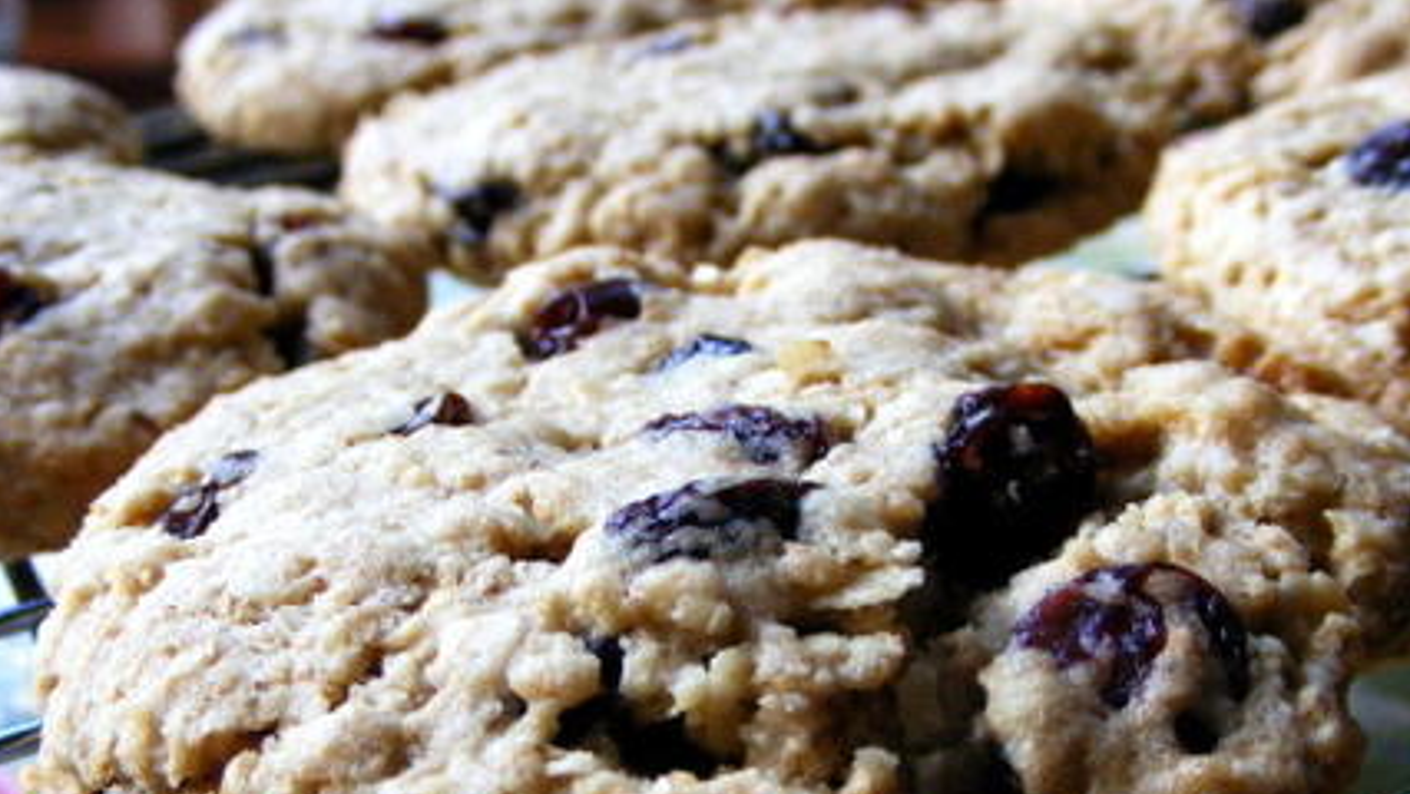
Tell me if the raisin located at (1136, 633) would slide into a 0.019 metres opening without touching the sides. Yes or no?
Yes
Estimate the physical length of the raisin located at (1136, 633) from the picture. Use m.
About 0.012 metres
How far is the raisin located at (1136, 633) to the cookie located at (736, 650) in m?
About 0.021 metres
